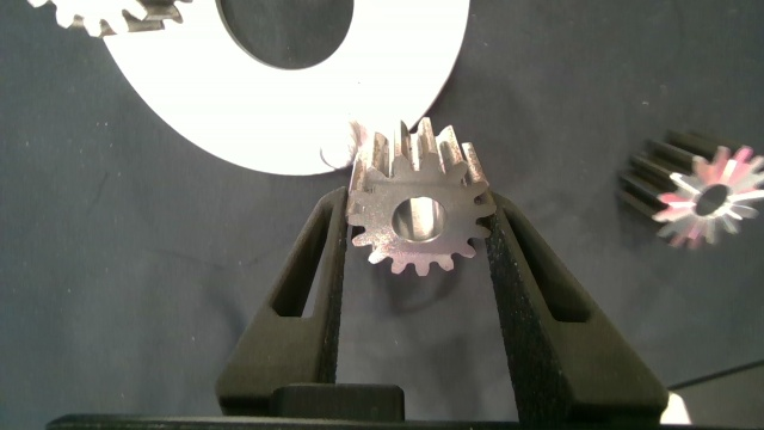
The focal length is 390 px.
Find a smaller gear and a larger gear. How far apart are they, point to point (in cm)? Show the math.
Smaller gear: at (381, 225), depth ≈ 10.9 cm
Larger gear: at (702, 195), depth ≈ 16.7 cm
Offset across the image ≈ 14.1 cm
Depth offset = 16.7 - 10.9 = 5.8 cm
Straight-line distance = sqrt(offset across the image^2 + depth offset^2) = sqrt(14.1^2 + 5.8^2) = 15.2 cm
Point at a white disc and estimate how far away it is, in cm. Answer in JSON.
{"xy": [299, 114], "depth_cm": 15.9}
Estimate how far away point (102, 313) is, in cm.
20.4
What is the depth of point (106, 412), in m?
0.237
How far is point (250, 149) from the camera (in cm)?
16.4
